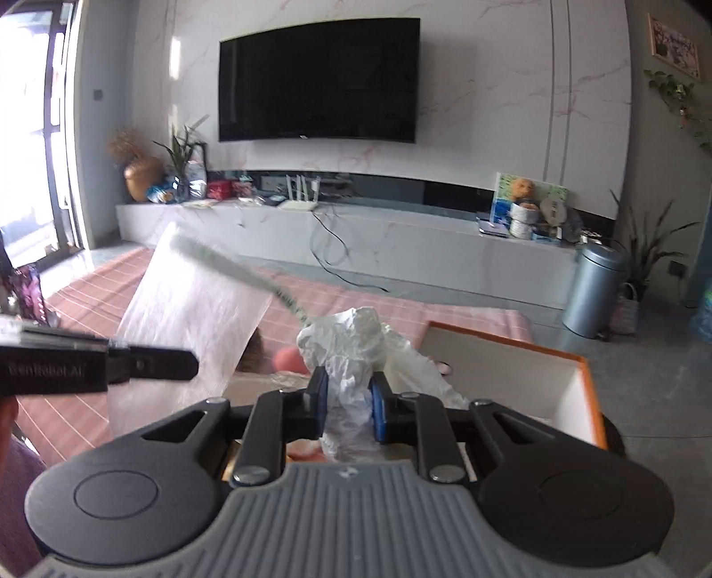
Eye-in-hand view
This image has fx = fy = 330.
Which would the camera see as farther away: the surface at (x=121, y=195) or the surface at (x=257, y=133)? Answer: surface at (x=121, y=195)
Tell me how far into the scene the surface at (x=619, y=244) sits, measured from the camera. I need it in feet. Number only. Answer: 4.4
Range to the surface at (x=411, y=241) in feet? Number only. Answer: 5.1
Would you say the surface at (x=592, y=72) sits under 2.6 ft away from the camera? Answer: no
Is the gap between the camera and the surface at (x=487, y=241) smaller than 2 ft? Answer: no
